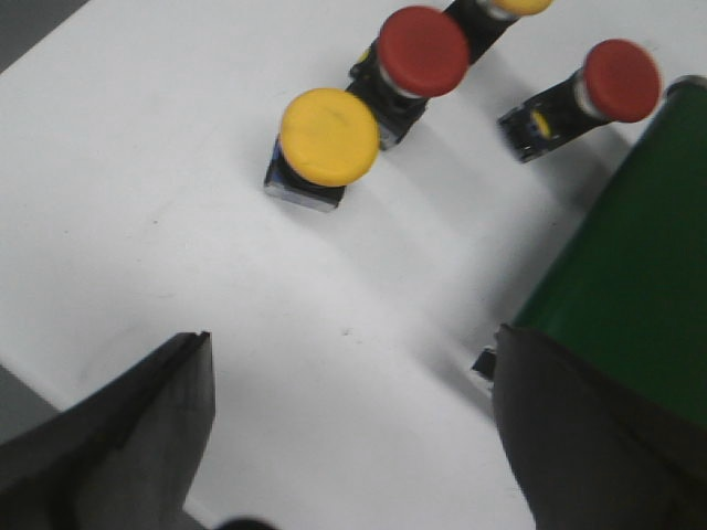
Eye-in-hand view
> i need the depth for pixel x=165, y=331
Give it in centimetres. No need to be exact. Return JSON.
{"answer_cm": 25}
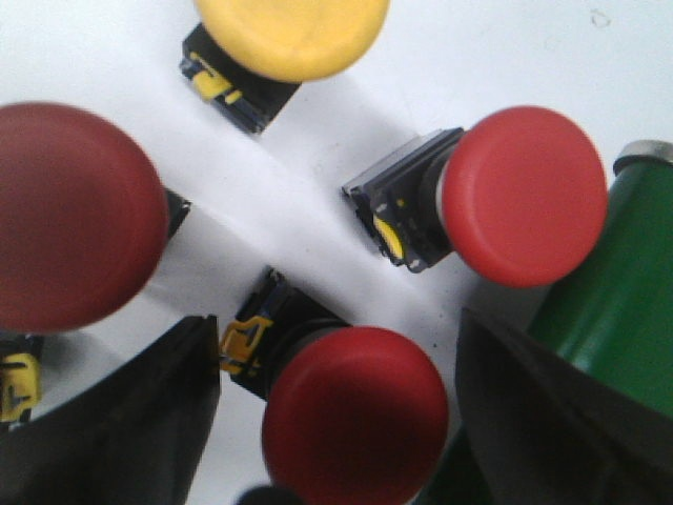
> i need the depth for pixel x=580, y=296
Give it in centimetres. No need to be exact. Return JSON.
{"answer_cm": 13}
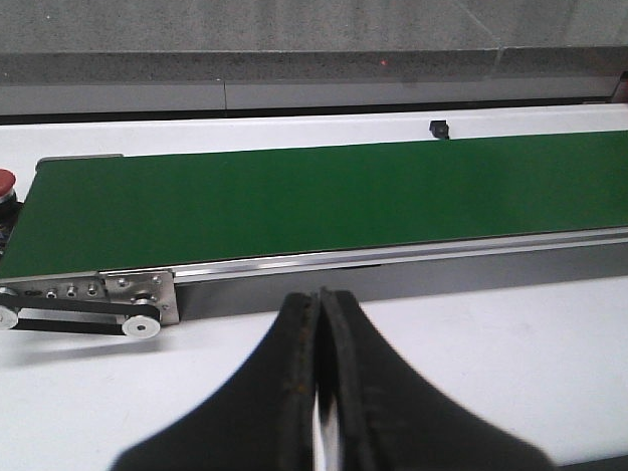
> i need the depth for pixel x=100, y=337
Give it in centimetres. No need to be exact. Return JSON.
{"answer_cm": 41}
